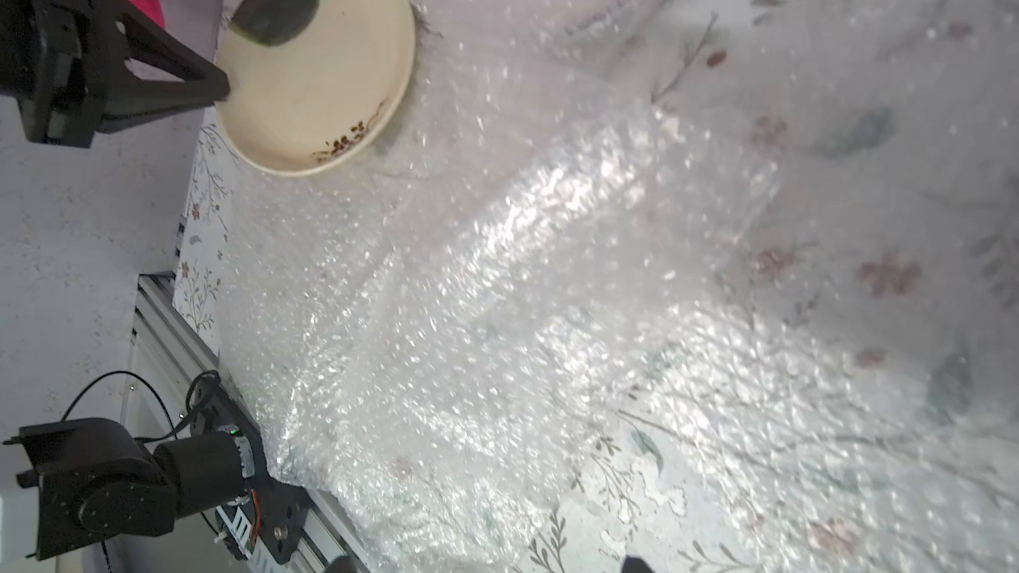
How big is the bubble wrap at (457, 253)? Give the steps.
Actual size ≈ 33.8 cm
Endpoints: (299, 482), (580, 76)
Size in pixels = √((580 - 299)² + (482 - 76)²) = 494 px
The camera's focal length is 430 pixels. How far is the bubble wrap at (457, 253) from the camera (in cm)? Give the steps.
Depth = focal length × actual size / size in pixels = 430 × 33.8 / 494 = 29.4 cm
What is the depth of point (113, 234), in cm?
52.9
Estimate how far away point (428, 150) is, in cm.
27.8
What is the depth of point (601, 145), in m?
0.21
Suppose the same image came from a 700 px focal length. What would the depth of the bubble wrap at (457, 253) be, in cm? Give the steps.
Depth = focal length × actual size / size in pixels = 700 × 33.8 / 494 = 47.9 cm
